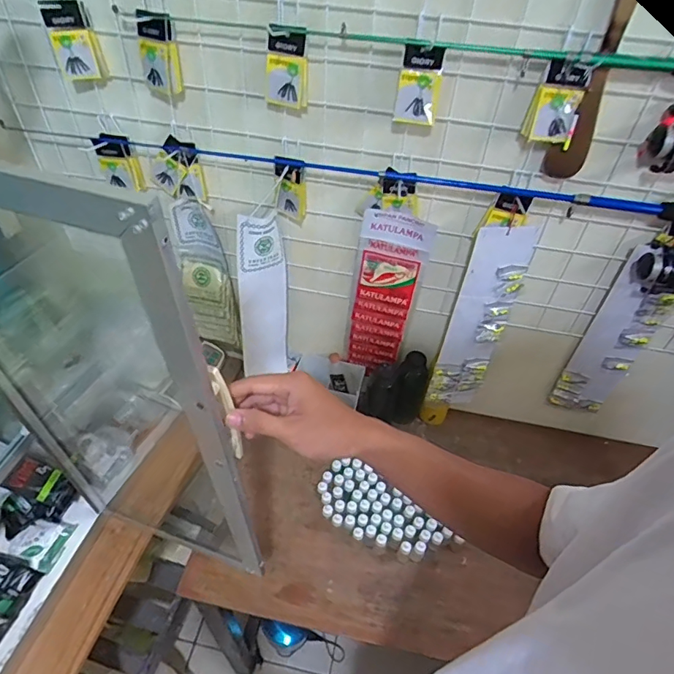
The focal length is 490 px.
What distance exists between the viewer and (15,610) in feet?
2.219

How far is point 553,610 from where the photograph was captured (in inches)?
13.89

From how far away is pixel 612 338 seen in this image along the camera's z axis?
0.836 meters

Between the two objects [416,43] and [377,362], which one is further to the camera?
[377,362]

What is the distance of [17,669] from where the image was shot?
65.6 cm

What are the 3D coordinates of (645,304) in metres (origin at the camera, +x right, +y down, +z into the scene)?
(0.475, -0.050, 0.753)

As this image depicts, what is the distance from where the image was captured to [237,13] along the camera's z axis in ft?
2.018

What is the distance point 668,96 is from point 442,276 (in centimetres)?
38.0

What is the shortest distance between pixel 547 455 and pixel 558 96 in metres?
0.725

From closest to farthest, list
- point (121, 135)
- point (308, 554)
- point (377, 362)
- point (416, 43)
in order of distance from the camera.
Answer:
point (416, 43) → point (121, 135) → point (308, 554) → point (377, 362)

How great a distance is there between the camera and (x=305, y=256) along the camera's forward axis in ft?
2.841

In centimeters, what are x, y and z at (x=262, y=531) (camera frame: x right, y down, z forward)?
(-14.1, 36.9, 93.1)

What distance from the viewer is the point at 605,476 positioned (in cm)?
100.2

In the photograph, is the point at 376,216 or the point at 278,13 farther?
the point at 376,216

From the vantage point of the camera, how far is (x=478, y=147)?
2.193 feet

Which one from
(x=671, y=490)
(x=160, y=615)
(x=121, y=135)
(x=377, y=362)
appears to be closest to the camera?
(x=671, y=490)

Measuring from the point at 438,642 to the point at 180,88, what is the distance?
93.2 cm

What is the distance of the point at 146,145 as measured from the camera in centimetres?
76.2

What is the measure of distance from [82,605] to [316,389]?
551mm

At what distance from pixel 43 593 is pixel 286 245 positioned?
2.098ft

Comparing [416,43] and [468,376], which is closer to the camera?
[416,43]

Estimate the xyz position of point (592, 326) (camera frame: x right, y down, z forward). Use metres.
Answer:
(0.436, -0.018, 0.836)

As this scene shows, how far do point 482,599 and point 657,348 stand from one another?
1.698 feet
